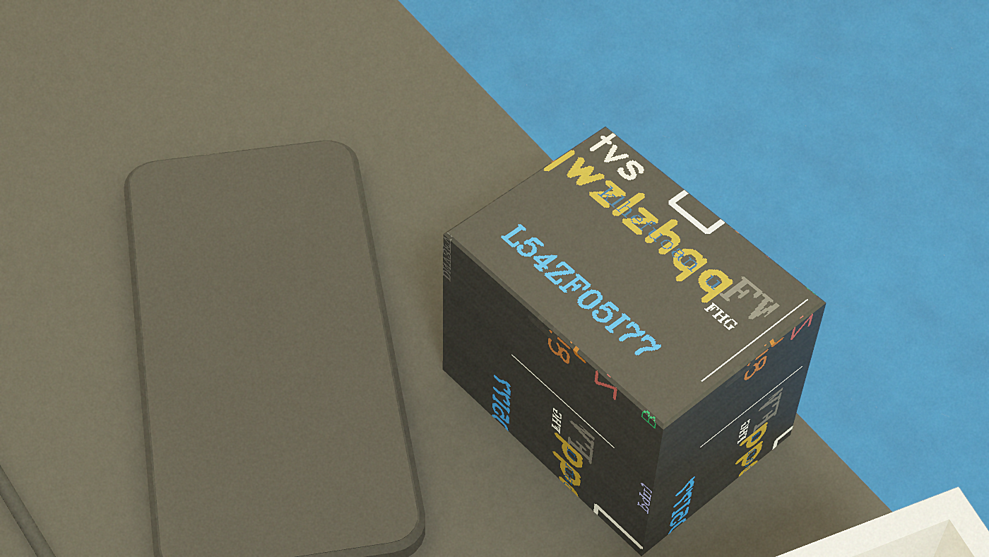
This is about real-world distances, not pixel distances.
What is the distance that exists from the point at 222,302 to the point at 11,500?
0.259 ft

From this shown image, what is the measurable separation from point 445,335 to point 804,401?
3.218 feet

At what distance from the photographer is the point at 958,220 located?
5.097 ft

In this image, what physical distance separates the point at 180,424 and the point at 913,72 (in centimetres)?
128.9

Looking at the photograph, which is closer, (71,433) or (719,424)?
(719,424)

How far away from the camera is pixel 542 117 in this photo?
161.7 centimetres

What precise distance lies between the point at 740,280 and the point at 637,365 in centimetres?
3.7

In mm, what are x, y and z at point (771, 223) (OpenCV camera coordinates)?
(234, -46, 1547)

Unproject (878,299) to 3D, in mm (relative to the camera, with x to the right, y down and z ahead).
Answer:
(315, 17, 1499)

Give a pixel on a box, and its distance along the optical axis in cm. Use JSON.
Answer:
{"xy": [625, 335], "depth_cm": 43.9}

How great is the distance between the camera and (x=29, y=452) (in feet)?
1.593

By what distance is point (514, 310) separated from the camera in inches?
17.74

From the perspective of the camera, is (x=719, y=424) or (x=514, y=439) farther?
(x=514, y=439)

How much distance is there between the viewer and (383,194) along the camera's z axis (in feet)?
1.787

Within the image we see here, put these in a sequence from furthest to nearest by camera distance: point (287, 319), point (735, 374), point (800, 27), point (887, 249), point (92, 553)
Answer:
point (800, 27) → point (887, 249) → point (287, 319) → point (92, 553) → point (735, 374)

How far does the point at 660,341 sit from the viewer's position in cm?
43.8

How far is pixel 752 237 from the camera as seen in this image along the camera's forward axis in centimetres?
153.7

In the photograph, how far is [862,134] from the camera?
1613 mm
